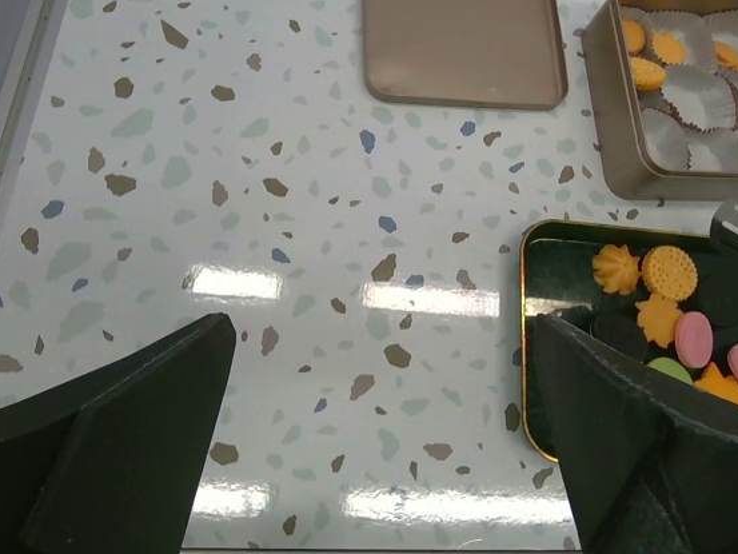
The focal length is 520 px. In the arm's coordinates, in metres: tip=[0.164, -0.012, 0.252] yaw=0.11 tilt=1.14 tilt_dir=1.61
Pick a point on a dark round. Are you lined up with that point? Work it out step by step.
Dark round: at (619, 333)
Spot straight below the gripper: (343, 368)
Error right in the image: about 0.207 m
Error up in the image: about 0.026 m
Image right, in the arm's axes = (cos(yaw), sin(yaw)) = (cos(0.11), sin(0.11)) = (0.994, 0.110)
Image up, in the arm's axes = (-sin(yaw), cos(yaw)) = (-0.110, 0.994)
Move = error right * image right + error up * image up = 0.207 * (0.994, 0.110) + 0.026 * (-0.110, 0.994) = (0.203, 0.049) m
Goal = tip + move = (0.164, -0.012) + (0.203, 0.049) = (0.367, 0.037) m
Length of the move = sqrt(0.203^2 + 0.049^2) = 0.209 m
Lined up (within 0.02 m)? 0.209 >= 0.02, so no
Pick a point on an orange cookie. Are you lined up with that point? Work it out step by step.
Orange cookie: at (658, 317)
Spot straight below the gripper: (343, 368)
Error right in the image: about 0.247 m
Error up in the image: about 0.040 m
Image right, in the arm's axes = (cos(yaw), sin(yaw)) = (cos(0.11), sin(0.11)) = (0.994, 0.110)
Image up, in the arm's axes = (-sin(yaw), cos(yaw)) = (-0.110, 0.994)
Move = error right * image right + error up * image up = 0.247 * (0.994, 0.110) + 0.040 * (-0.110, 0.994) = (0.241, 0.067) m
Goal = tip + move = (0.164, -0.012) + (0.241, 0.067) = (0.405, 0.055) m
Length of the move = sqrt(0.241^2 + 0.067^2) = 0.250 m
Lined up (within 0.02 m)? 0.250 >= 0.02, so no
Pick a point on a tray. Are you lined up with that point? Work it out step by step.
Tray: at (462, 30)
Spot straight below the gripper: (343, 368)
Error right in the image: about 0.096 m
Error up in the image: about 0.303 m
Image right, in the arm's axes = (cos(yaw), sin(yaw)) = (cos(0.11), sin(0.11)) = (0.994, 0.110)
Image up, in the arm's axes = (-sin(yaw), cos(yaw)) = (-0.110, 0.994)
Move = error right * image right + error up * image up = 0.096 * (0.994, 0.110) + 0.303 * (-0.110, 0.994) = (0.062, 0.312) m
Goal = tip + move = (0.164, -0.012) + (0.062, 0.312) = (0.226, 0.300) m
Length of the move = sqrt(0.062^2 + 0.312^2) = 0.318 m
Lined up (within 0.02 m)? 0.318 >= 0.02, so no
